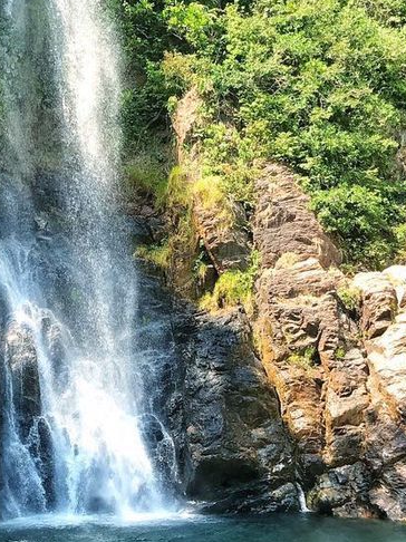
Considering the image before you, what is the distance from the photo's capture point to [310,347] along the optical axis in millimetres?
20023

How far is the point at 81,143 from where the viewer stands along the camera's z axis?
2558 centimetres

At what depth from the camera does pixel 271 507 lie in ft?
61.8

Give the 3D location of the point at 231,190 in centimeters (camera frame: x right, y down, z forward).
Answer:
(70, -208, 2229)

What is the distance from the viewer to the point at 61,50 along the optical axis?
2643cm

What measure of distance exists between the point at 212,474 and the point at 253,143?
9.03m

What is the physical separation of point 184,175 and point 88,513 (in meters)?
9.66

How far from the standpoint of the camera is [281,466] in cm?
1919

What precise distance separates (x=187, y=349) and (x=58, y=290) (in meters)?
3.84

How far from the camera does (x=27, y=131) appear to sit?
25250 millimetres

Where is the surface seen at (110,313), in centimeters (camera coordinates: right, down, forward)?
(-244, 114, 2233)

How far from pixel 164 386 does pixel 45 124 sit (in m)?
9.40

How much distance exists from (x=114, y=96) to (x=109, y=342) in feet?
27.6

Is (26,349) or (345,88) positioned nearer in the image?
(26,349)

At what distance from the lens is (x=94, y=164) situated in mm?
25363

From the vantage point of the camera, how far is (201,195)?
22.4 meters

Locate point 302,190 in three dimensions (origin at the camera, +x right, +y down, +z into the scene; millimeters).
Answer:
(2556, -2087, 22601)

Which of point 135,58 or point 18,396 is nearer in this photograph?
point 18,396

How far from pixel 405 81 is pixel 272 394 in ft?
37.2

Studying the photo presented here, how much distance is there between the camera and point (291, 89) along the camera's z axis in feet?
79.3

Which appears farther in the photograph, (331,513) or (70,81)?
(70,81)
